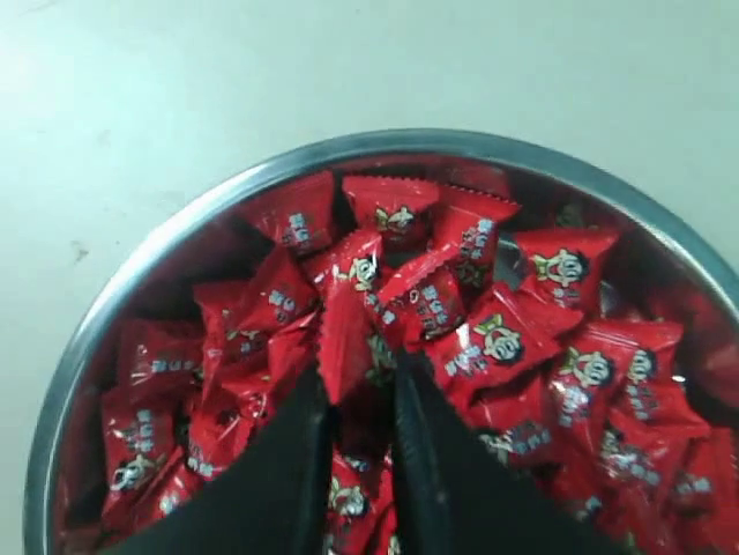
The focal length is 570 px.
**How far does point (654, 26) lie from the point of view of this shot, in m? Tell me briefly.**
The z-distance from the camera to point (654, 26) is 0.204 meters.

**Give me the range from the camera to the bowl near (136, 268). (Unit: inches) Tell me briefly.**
From the viewpoint of this photo, the bowl near (136, 268) is 6.8 inches away.

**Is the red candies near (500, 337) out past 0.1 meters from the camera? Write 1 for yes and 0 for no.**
1

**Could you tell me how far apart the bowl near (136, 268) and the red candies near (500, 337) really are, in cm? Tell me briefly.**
Going straight from the bowl near (136, 268) to the red candies near (500, 337) covers 11.4 centimeters.

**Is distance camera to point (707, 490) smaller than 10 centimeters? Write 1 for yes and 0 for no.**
0

